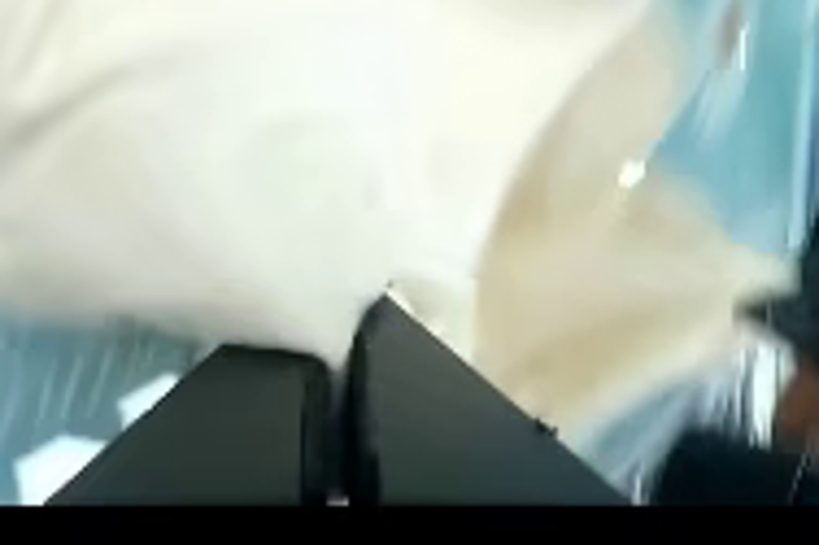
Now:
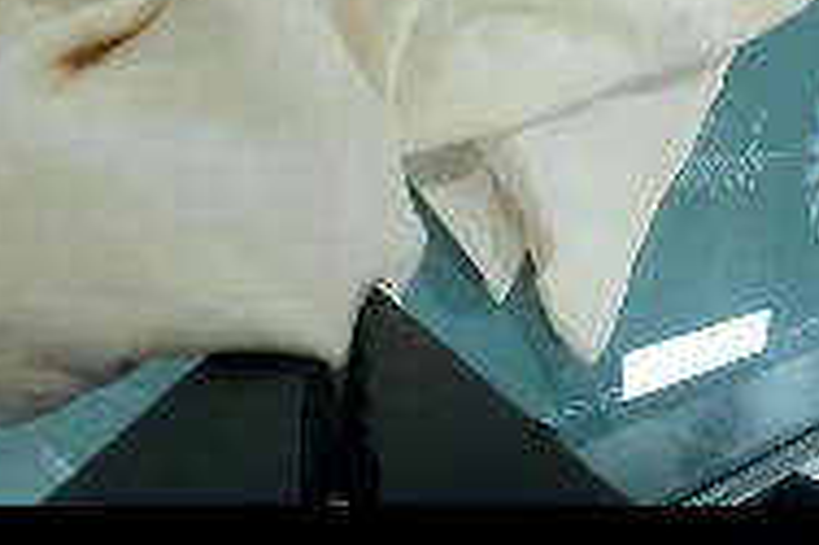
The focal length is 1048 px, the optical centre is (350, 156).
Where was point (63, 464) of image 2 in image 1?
out of view
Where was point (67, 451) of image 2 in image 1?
out of view
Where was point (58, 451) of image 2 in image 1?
out of view
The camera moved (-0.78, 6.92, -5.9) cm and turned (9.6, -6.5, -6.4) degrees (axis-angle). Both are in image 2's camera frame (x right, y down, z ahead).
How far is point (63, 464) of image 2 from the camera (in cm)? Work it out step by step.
Match in image 1: out of view, so can't triangulate
Estimated depth ≈ 28.7 cm
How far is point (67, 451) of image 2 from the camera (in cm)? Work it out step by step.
Match in image 1: out of view, so can't triangulate
Estimated depth ≈ 28.7 cm
